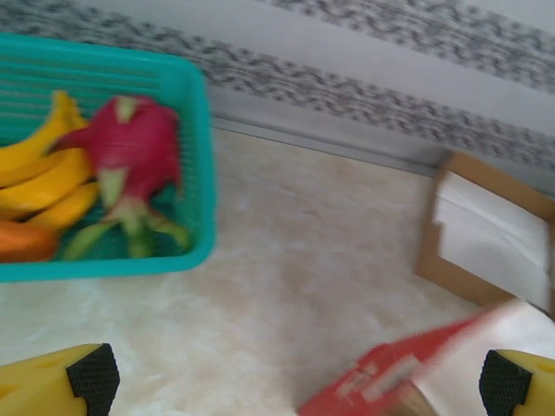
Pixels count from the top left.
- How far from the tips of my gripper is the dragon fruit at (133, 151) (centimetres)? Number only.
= 33.1
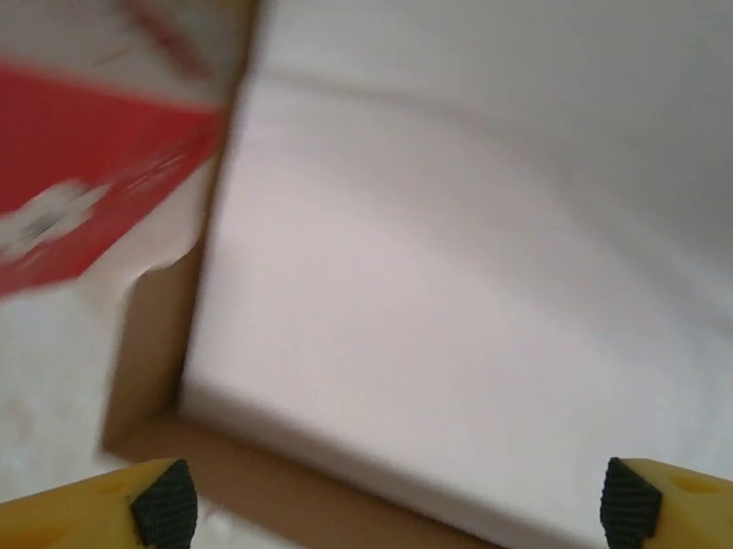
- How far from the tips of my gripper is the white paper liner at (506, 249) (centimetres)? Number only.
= 11.6
